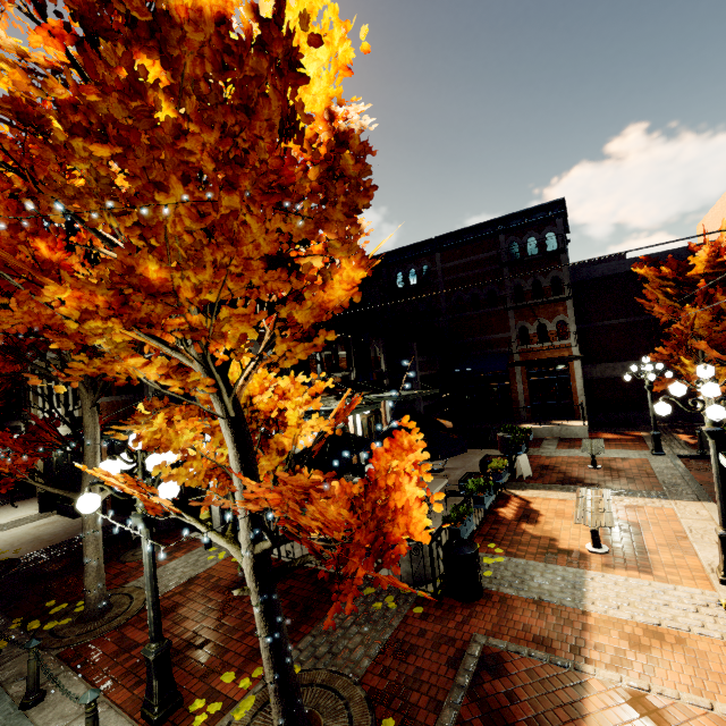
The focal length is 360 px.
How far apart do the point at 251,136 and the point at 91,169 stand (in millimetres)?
1191

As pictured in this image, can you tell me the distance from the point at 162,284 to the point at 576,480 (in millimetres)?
13303

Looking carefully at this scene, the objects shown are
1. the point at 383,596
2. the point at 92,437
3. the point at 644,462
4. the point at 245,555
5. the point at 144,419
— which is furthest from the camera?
the point at 644,462

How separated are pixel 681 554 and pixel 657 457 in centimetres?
758

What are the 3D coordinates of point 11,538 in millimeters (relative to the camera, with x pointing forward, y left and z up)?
(12055, 11659, -5820)

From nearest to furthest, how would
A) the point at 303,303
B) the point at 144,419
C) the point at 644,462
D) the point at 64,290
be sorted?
the point at 64,290 → the point at 303,303 → the point at 144,419 → the point at 644,462

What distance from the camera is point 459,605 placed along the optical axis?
6344 millimetres

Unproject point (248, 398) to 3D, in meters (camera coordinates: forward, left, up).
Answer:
(4.79, 1.51, -0.47)

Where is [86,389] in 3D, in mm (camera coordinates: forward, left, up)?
(7371, 5609, -541)

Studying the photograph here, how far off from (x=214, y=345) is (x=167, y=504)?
2.33m

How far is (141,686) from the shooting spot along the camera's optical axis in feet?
17.4

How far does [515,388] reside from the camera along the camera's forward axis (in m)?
21.5

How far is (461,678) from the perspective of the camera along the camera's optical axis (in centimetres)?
482

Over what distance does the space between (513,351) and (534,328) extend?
5.64 feet

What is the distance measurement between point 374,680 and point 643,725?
3.11 m

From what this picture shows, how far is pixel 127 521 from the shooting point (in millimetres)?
12516

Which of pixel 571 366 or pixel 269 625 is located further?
pixel 571 366

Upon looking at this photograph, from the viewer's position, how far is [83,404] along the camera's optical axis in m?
7.42

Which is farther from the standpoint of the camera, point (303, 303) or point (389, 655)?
point (389, 655)

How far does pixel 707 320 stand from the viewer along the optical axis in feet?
41.2

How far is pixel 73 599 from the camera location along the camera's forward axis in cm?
790

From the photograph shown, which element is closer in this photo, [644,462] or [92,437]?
[92,437]

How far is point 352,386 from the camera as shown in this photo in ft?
51.9
